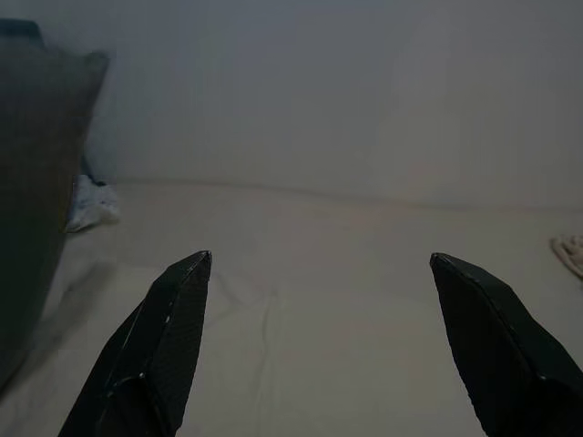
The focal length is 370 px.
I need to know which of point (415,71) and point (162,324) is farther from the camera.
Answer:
point (415,71)
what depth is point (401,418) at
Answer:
~404 mm
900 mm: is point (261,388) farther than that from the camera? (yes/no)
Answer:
no
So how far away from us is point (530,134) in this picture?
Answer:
~890 mm
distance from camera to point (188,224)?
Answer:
~892 mm
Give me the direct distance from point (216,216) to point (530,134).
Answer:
~788 mm
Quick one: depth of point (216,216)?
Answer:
~921 mm
